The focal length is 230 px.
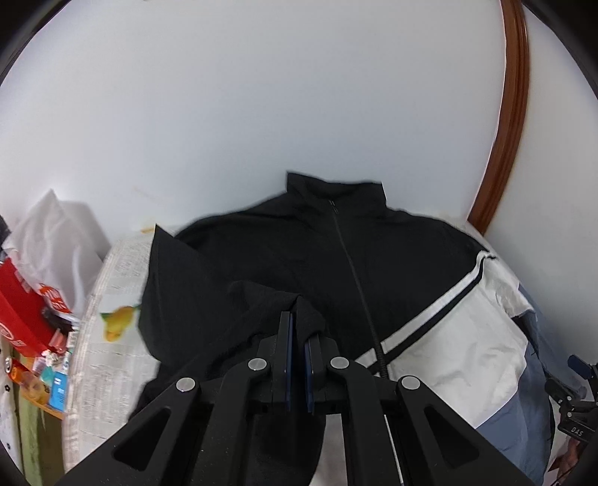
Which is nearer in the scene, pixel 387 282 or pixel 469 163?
pixel 387 282

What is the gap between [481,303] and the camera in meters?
0.29

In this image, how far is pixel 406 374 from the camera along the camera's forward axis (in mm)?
215

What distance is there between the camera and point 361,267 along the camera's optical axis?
34.4 cm

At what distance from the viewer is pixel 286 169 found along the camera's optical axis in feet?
1.32

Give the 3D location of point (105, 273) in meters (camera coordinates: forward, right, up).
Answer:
(0.297, -0.330, -0.027)

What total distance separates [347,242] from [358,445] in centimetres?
35.9

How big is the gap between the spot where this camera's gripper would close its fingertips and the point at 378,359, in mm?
162

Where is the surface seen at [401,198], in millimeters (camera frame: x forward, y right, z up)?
(483, 248, 137)

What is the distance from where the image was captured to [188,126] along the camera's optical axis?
1.028ft

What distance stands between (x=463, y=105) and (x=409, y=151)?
8.09 inches

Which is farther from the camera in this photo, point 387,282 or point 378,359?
point 387,282

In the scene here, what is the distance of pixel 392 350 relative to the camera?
0.24 metres

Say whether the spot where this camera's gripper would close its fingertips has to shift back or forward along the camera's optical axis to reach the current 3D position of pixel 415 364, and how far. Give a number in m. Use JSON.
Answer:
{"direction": "forward", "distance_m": 0.094}

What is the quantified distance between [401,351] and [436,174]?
1.424 ft

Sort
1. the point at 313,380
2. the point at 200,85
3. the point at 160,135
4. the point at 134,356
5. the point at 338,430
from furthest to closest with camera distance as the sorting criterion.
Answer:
the point at 160,135
the point at 200,85
the point at 134,356
the point at 338,430
the point at 313,380

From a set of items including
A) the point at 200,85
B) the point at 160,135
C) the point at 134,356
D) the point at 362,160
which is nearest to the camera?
the point at 134,356

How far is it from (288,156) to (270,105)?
0.10m

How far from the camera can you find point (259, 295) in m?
0.21

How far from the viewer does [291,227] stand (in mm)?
392

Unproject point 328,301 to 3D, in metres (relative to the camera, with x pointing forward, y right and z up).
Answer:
(0.291, 0.043, -0.056)

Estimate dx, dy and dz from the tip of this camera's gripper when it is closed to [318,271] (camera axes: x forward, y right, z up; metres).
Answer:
(0.198, 0.033, 0.015)

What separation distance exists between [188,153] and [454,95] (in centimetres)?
56.8

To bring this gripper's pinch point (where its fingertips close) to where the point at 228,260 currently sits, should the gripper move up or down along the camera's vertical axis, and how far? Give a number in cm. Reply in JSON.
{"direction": "up", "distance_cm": 3.1}

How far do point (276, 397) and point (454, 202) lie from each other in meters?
0.67

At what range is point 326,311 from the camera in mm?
279
